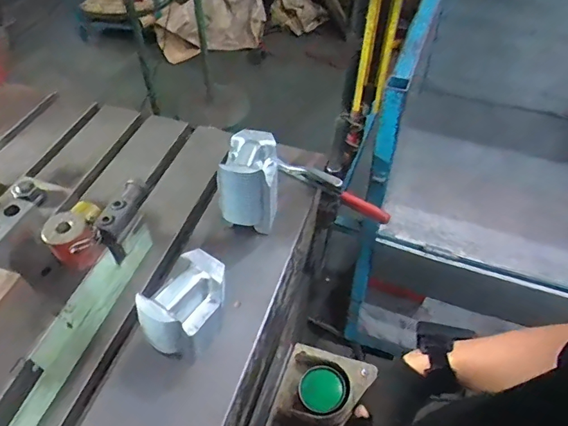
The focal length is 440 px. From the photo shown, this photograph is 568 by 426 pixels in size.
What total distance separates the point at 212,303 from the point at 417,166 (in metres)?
0.98

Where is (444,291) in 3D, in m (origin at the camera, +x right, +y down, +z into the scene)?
(0.405, 0.199, 1.122)

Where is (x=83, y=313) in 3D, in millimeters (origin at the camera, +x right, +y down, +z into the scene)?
(-261, 131, 579)

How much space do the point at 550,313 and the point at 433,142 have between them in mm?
563

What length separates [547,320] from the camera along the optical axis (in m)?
1.03

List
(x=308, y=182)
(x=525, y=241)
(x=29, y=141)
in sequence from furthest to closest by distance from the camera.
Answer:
(x=525, y=241)
(x=29, y=141)
(x=308, y=182)

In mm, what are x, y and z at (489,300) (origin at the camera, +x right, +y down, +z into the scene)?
(497, 212, 1071)

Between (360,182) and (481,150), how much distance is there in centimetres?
45.4

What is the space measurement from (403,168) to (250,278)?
85.7 cm

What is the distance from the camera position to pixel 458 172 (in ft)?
4.40

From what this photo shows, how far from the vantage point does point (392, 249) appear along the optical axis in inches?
42.12

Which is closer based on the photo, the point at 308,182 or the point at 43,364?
the point at 43,364

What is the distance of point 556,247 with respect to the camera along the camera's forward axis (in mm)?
1021

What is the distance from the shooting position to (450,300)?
114.6 centimetres

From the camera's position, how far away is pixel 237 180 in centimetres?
65.2

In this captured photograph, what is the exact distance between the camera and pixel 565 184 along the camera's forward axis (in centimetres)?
123.0

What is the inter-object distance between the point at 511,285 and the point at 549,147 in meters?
0.52

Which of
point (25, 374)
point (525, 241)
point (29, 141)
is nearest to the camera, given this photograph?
point (25, 374)

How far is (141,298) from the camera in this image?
53.3cm

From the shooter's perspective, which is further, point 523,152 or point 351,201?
point 523,152

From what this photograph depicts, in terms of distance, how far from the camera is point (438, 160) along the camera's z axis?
1344 millimetres

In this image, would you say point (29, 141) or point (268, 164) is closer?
point (268, 164)

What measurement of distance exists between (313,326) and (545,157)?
38.48 inches
